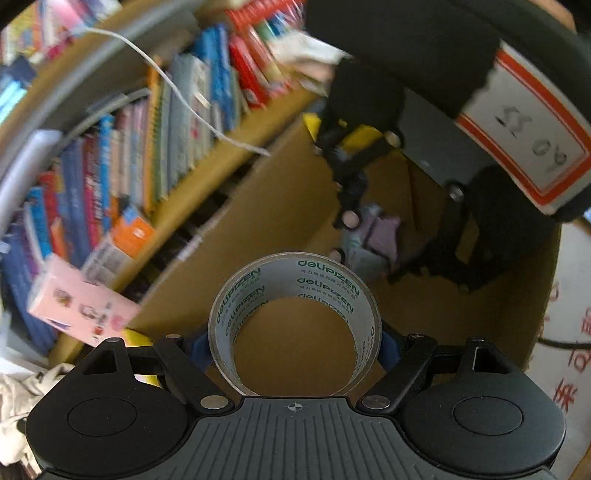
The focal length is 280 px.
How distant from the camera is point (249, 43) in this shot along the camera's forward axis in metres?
0.376

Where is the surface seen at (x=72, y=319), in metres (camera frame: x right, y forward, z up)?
(-0.265, 0.240, -0.077)

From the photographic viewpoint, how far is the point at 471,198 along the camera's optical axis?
0.093 metres

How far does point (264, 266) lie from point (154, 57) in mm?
421

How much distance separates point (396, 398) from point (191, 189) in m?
0.410

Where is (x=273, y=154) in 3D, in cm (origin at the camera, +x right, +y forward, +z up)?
(-1.9, 21.7, 8.3)

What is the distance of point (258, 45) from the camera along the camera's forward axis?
15.42 inches

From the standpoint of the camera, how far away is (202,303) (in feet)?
0.734

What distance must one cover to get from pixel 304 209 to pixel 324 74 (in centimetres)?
19.2

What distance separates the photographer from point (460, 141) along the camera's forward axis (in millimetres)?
84

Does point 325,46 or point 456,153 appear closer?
point 456,153

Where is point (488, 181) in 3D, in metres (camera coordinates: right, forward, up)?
(0.073, 0.084, 0.028)

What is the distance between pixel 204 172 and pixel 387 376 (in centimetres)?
41.2

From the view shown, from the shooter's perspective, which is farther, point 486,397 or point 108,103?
point 108,103

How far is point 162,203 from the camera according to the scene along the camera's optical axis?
0.410 metres

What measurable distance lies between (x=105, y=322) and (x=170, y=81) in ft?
1.157

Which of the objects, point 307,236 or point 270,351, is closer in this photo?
point 270,351

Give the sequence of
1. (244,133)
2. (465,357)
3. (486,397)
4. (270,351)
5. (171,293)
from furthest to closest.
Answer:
(244,133)
(270,351)
(171,293)
(465,357)
(486,397)

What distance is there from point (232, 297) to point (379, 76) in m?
0.122

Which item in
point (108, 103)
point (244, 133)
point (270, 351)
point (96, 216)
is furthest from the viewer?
point (244, 133)

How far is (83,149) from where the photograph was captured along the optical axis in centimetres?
29.1

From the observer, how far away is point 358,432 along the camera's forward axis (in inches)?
1.94
